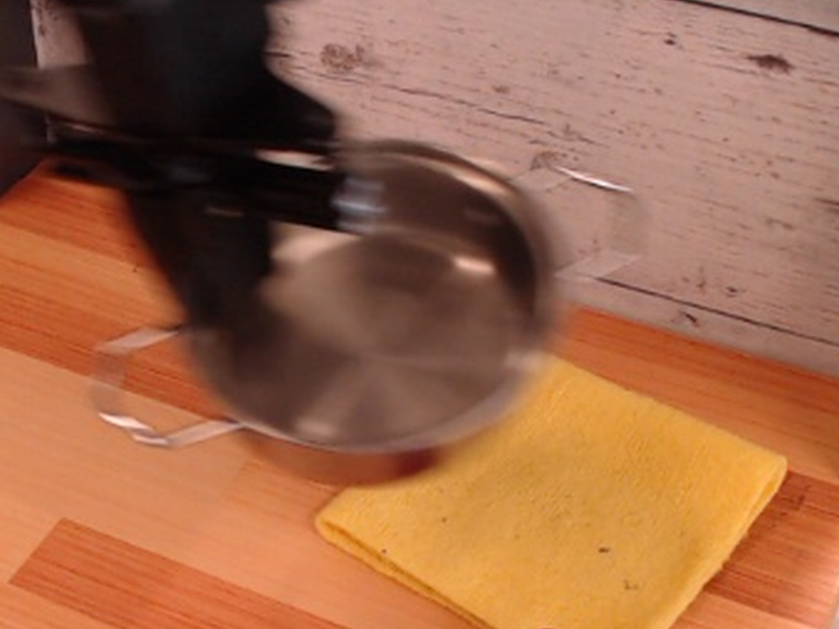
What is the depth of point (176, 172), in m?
0.393
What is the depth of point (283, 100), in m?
0.364
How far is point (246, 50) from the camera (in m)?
0.381
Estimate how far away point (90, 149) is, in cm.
40.8
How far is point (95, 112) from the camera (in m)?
0.385
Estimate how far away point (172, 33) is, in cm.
35.6
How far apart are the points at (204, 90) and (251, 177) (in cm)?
2.4
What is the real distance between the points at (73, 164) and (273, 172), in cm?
6.9
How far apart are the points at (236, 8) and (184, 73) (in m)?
0.025
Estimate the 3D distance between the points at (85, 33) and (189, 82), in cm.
2.7
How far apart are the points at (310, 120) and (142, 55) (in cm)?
4.2
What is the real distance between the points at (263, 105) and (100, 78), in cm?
4.1
